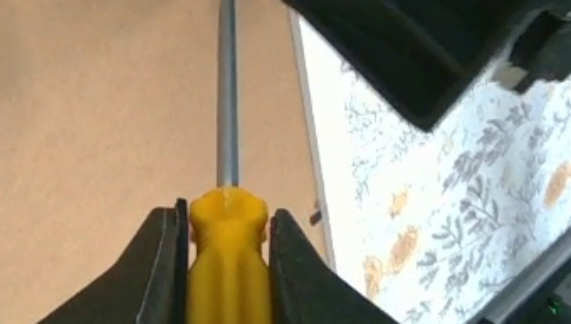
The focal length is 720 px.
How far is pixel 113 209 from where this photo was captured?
22.4cm

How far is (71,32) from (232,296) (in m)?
0.107

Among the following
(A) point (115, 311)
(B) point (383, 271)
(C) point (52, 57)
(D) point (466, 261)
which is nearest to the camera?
(A) point (115, 311)

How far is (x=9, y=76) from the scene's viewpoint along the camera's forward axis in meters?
0.182

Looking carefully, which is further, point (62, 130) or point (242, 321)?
point (62, 130)

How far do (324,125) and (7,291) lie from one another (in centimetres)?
16.1

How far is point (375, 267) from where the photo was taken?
404mm

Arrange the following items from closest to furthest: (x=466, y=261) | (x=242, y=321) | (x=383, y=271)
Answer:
(x=242, y=321) → (x=383, y=271) → (x=466, y=261)

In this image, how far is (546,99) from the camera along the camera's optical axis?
50.8cm

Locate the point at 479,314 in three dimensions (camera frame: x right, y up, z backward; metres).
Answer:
(0.146, -0.115, -0.565)

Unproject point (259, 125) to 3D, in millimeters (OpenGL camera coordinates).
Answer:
(-11, 15, -286)

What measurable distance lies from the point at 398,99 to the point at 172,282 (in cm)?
11.1

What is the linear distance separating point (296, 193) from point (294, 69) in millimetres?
60

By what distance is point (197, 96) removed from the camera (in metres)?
0.237

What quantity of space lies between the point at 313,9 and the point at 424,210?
0.243 m

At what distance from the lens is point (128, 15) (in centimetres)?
20.6

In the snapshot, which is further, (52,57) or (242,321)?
(52,57)

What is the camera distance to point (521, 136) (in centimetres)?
49.6

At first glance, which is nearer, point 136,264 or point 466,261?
point 136,264

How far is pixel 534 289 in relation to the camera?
0.612m

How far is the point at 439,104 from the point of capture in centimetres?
19.3

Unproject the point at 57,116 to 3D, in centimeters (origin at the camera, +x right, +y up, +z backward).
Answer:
(-6.4, 1.3, -19.7)

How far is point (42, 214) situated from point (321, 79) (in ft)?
0.467
